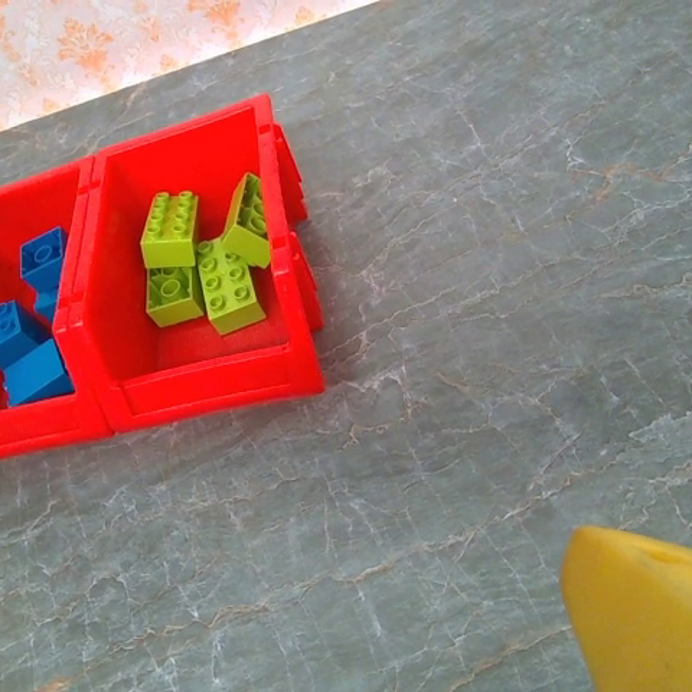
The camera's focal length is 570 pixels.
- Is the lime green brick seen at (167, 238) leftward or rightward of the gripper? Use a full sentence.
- Relative to the gripper, the lime green brick seen at (167, 238) is on the left.
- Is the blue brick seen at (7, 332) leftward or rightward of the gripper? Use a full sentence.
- Relative to the gripper, the blue brick seen at (7, 332) is on the left.
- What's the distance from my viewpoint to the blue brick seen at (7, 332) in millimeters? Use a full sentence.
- Seen from the camera, the blue brick seen at (7, 332) lies at a depth of 360 millimeters.
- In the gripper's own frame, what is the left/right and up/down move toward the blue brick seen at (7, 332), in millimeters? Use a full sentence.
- To center the blue brick seen at (7, 332) on the tool axis, the gripper moves 174 millimeters to the left and 80 millimeters down.
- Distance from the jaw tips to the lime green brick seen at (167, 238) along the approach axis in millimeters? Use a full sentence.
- Measured along the approach axis, the fingertips are short of the lime green brick seen at (167, 238) by 268 millimeters.
